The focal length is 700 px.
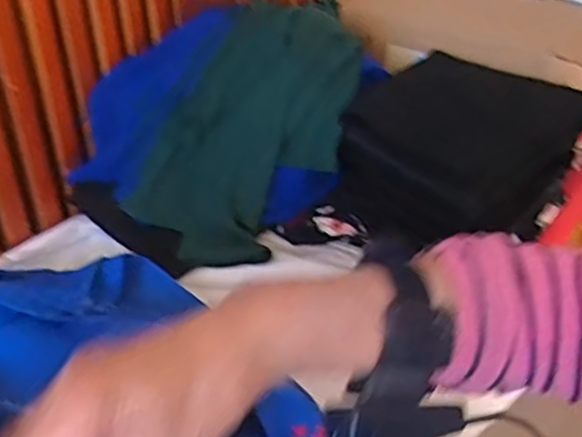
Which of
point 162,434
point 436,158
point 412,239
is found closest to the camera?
point 162,434

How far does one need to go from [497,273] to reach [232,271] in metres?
0.478

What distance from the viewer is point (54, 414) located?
0.295 metres

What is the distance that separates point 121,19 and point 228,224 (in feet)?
0.967

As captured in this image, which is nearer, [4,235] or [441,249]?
[441,249]

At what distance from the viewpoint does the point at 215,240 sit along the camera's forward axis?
80.8 cm

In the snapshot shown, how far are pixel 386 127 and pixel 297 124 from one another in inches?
4.12

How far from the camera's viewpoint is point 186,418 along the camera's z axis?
0.983 feet

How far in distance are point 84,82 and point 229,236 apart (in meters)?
0.257

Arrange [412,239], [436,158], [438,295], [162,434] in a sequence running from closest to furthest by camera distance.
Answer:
[162,434] < [438,295] < [436,158] < [412,239]

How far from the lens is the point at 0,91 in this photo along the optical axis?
767 millimetres

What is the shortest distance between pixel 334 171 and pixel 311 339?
1.681ft

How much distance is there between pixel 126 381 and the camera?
29.7 cm

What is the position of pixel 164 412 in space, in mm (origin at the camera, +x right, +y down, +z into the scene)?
(-53, 82, 296)

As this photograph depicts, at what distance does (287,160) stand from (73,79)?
270mm

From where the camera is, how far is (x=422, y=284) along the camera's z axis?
0.342 meters

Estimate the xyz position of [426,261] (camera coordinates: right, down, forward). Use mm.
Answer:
(70, 22, 358)

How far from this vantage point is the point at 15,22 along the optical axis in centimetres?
76.1

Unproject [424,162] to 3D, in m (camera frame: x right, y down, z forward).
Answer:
(0.146, -0.061, 0.759)

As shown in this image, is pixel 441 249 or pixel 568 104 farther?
pixel 568 104

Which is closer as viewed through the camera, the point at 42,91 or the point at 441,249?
the point at 441,249

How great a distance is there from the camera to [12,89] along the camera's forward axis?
778mm

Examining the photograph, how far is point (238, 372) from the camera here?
0.311 meters
